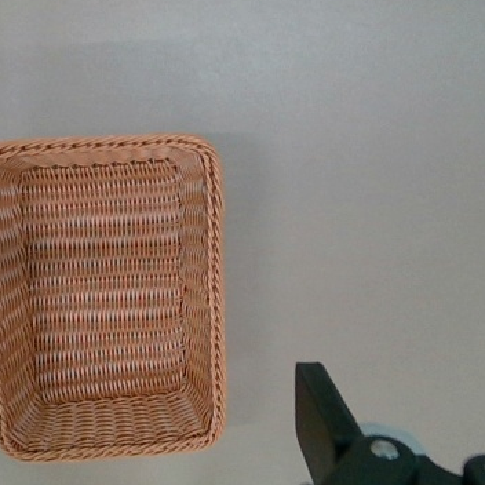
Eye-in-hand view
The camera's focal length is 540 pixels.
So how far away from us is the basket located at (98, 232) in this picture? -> The camera is 57.6 centimeters from the basket located at (98, 232).
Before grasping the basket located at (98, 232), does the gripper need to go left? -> Yep
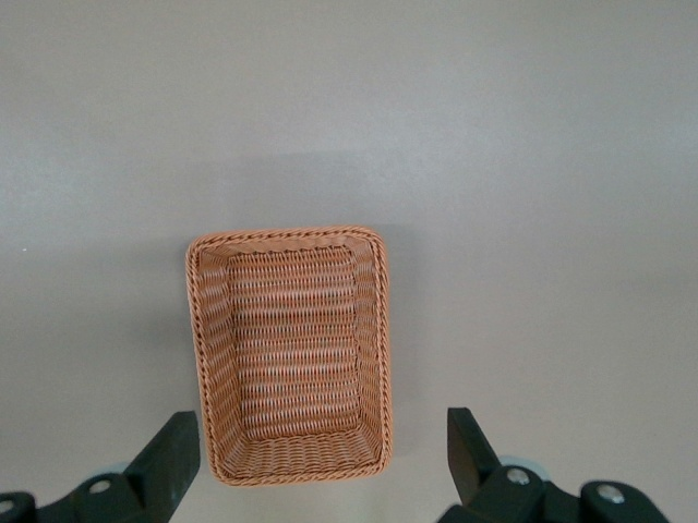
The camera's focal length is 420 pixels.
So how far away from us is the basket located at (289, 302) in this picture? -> The camera is 57.5 centimeters from the basket located at (289, 302).
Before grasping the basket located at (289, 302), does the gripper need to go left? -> Yep
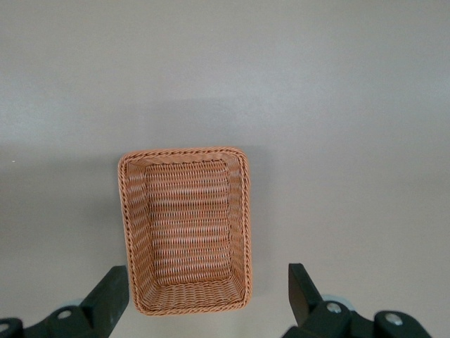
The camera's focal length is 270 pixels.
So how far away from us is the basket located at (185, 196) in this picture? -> The camera is 57.1 centimeters from the basket located at (185, 196).
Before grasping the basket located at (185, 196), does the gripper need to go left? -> Yep
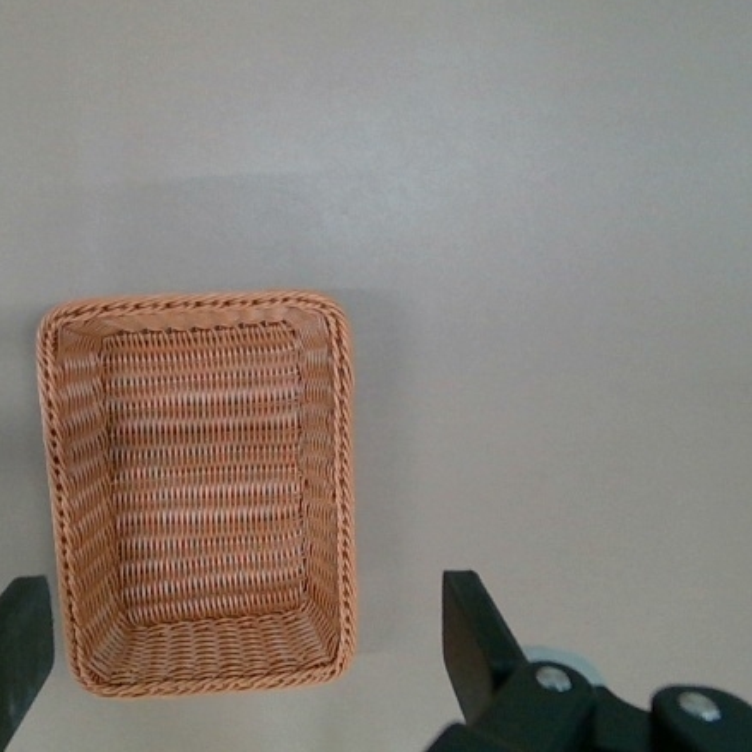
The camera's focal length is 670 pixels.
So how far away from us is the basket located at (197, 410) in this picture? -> The camera is 57.8 centimeters from the basket located at (197, 410).
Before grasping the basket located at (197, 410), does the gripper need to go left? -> Yep
